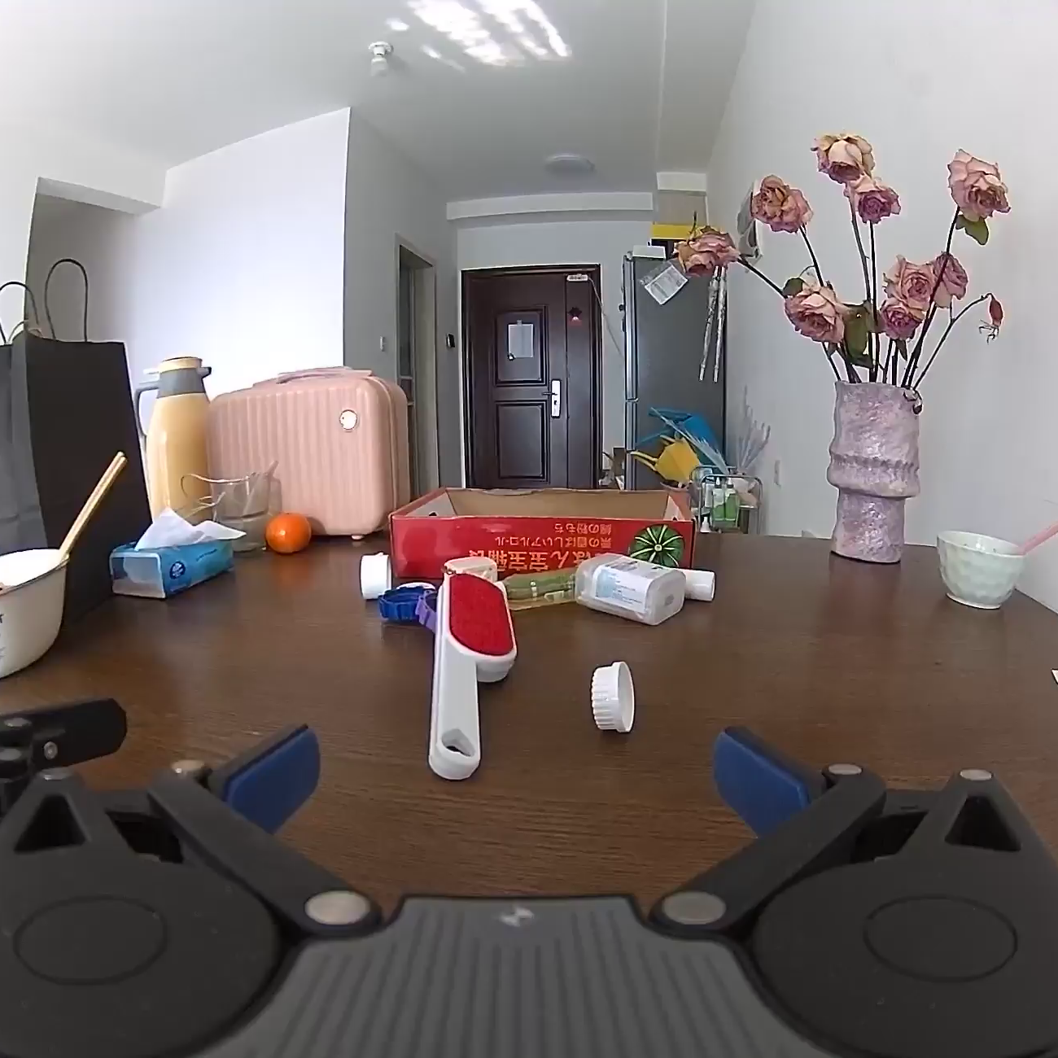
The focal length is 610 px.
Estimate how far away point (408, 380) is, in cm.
413.1
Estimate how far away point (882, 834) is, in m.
0.073
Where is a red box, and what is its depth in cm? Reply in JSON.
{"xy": [550, 526], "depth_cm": 63.2}
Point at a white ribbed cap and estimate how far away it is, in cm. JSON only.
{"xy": [614, 688], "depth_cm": 33.8}
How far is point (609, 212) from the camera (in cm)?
416.9
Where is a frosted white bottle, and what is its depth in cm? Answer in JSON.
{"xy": [636, 589], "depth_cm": 51.6}
